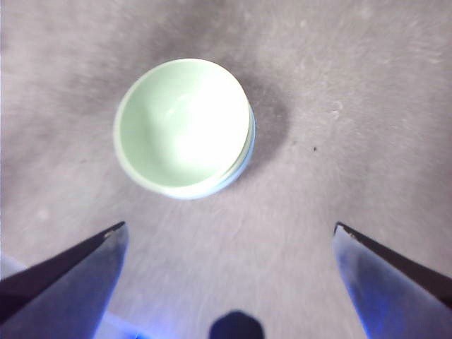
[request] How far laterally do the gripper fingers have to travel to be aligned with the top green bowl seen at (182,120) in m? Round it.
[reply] 0.06 meters to the left
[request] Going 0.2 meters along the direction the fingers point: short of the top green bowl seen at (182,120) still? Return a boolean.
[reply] True
